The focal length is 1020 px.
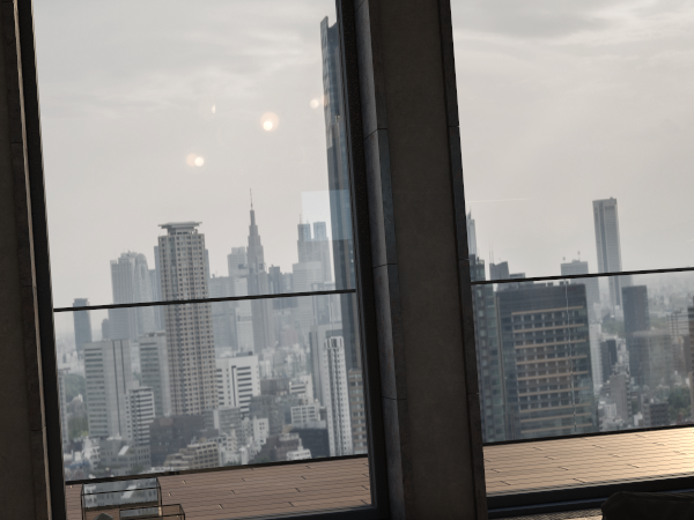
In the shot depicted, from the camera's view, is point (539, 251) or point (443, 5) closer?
point (443, 5)

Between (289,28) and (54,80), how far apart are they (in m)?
1.11

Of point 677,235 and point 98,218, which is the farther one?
point 677,235

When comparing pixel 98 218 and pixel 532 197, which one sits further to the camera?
pixel 532 197

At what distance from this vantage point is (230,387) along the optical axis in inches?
183

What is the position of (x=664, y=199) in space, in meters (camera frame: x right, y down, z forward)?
(1.57, -0.30, 5.21)

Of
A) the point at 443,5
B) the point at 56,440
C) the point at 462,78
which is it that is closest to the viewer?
the point at 56,440

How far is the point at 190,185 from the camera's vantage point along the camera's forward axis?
4671mm

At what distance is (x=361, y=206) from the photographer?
481 cm

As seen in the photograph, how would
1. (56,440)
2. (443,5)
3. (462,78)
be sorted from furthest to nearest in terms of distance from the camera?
(462,78) > (443,5) > (56,440)

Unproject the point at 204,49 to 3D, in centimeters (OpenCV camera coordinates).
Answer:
(-66, -97, 474)

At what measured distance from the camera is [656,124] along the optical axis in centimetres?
523

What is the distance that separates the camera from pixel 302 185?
4792mm

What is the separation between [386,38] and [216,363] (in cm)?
165

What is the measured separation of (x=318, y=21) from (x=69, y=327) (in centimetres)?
184

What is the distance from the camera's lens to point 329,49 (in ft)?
16.0

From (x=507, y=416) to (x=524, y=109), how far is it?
4.89ft

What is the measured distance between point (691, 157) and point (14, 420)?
3.49 m

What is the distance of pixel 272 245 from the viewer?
4.74 meters

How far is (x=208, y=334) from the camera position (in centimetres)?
464

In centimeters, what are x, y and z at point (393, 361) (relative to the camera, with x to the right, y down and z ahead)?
(21, 45, 452)

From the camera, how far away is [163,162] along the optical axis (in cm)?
465

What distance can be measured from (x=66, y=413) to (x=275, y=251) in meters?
1.20
